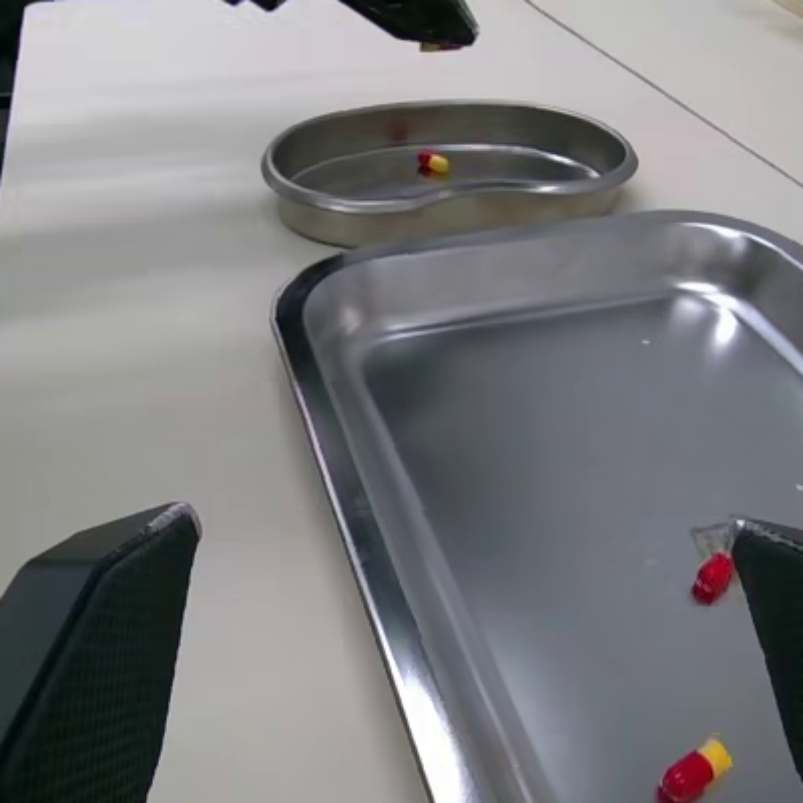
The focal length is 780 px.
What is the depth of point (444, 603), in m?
0.206
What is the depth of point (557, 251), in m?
0.306
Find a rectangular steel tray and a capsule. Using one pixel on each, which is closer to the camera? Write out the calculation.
Rectangular steel tray: pixel (534, 406), depth ≈ 26.8 cm
Capsule: pixel (685, 779), depth ≈ 17.0 cm
Compare the depths: 17.0 < 26.8
Answer: capsule
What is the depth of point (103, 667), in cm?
7.0
